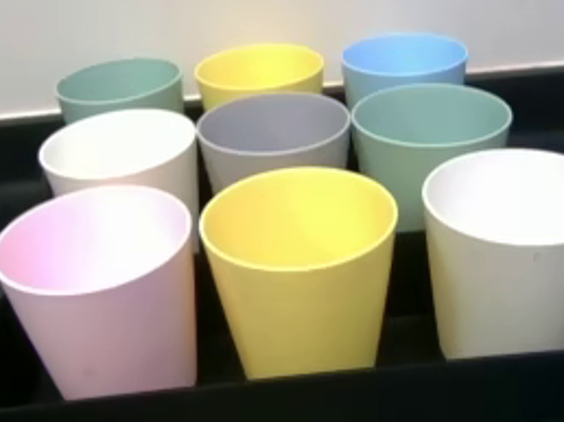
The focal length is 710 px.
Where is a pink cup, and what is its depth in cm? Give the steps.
Location: (92, 254)
Edges: (85, 190), (108, 394)
Size in the image = √((108 − 85)² + (394 − 190)²) = 205 px
Real size ≈ 8.0 cm
Distance = focal length × real size / size in the image = 710 × 8.0 / 205 = 27.7 cm
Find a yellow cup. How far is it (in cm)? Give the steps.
Location: (300, 221)
Edges: (293, 170), (314, 370)
Size in the image = √((314 − 293)² + (370 − 170)²) = 201 px
Real size ≈ 8.3 cm
Distance = focal length × real size / size in the image = 710 × 8.3 / 201 = 29.3 cm
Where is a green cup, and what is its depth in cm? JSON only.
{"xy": [423, 123], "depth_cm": 38.0}
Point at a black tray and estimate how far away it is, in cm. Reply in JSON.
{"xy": [423, 394], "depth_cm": 27.2}
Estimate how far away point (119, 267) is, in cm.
29.2
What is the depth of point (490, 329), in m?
0.270
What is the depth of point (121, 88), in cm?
43.0
